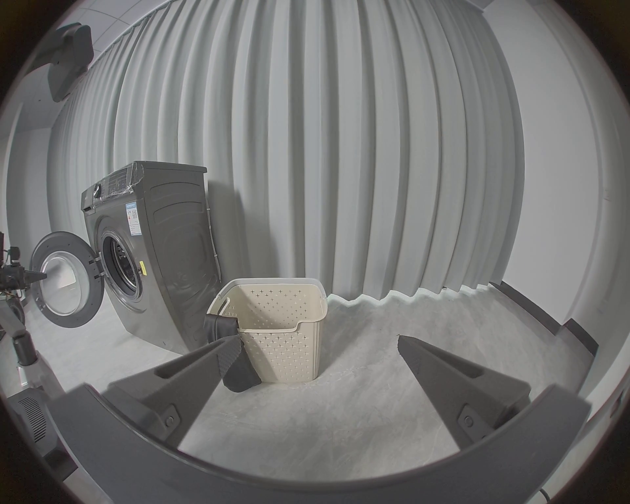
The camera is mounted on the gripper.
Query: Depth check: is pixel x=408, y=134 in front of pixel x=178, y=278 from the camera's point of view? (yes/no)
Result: No.
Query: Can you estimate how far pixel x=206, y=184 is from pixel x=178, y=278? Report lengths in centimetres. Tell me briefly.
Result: About 54.9cm apart.
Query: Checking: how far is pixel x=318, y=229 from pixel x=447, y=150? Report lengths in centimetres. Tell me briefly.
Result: roughly 89.4cm
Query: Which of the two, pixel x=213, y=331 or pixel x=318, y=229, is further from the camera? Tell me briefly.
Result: It's pixel x=318, y=229.
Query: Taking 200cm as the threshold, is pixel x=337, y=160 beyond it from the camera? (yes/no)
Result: No.
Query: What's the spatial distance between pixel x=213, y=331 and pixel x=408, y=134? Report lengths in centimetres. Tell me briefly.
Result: roughly 126.6cm
